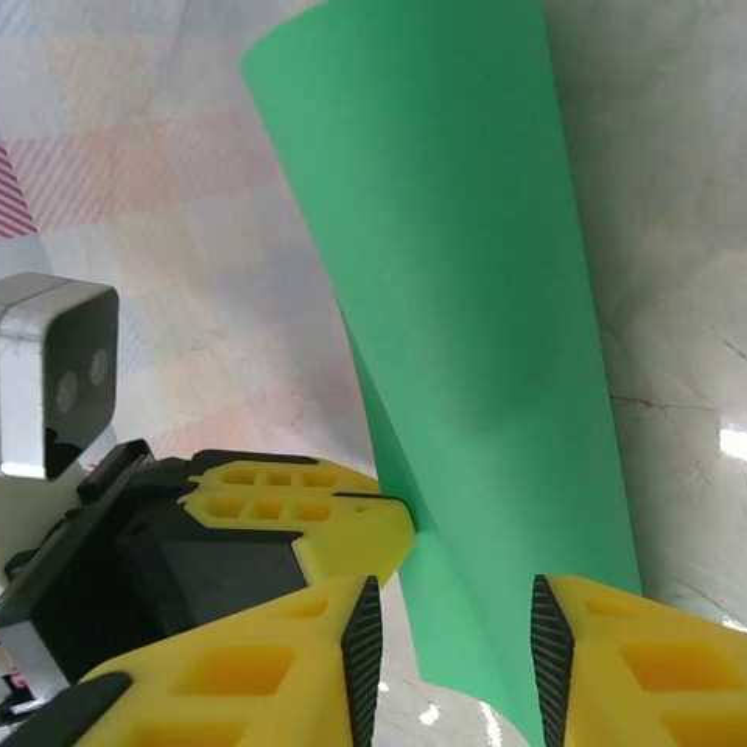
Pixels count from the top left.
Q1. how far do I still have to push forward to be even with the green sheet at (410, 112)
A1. Estimated 0.030 m.

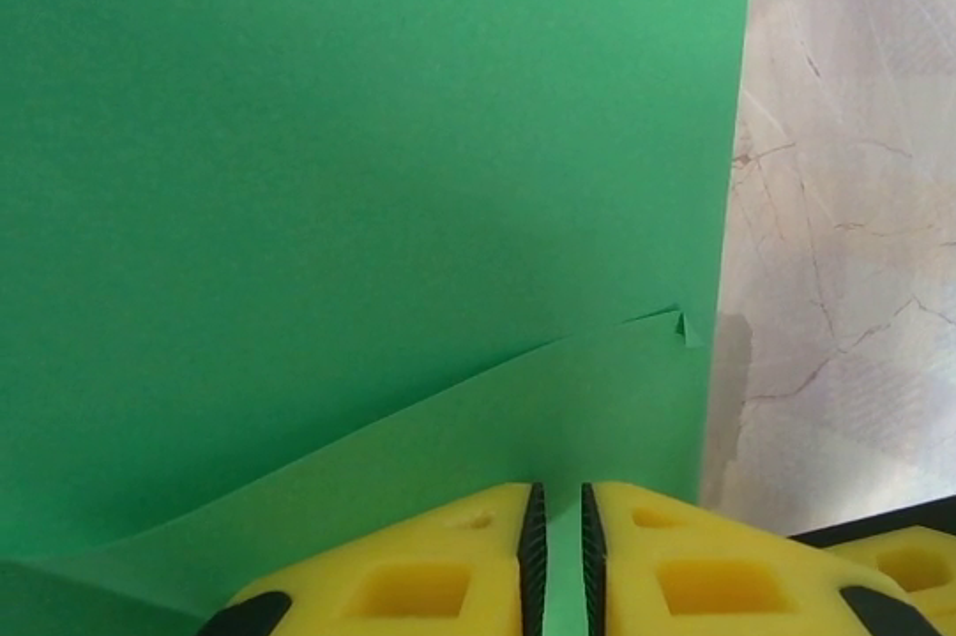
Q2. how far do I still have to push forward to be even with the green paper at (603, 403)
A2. Estimated 0.009 m.

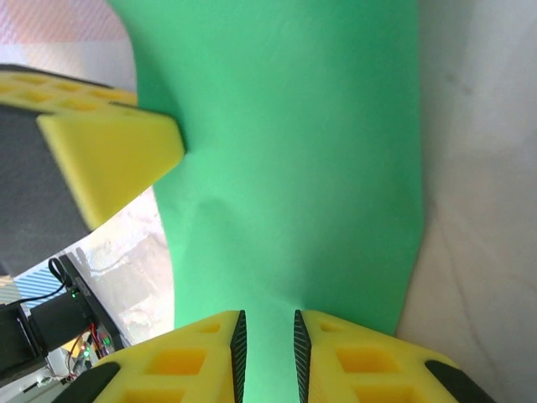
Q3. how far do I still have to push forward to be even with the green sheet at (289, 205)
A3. Estimated 0.010 m.

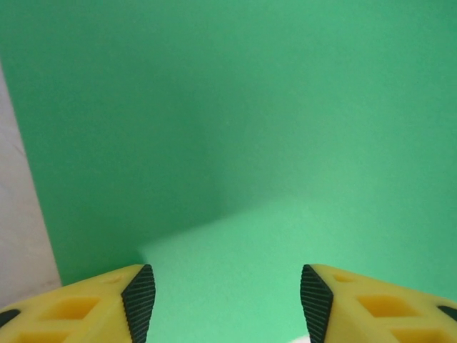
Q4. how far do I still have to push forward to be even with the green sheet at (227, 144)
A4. Estimated 0.026 m.

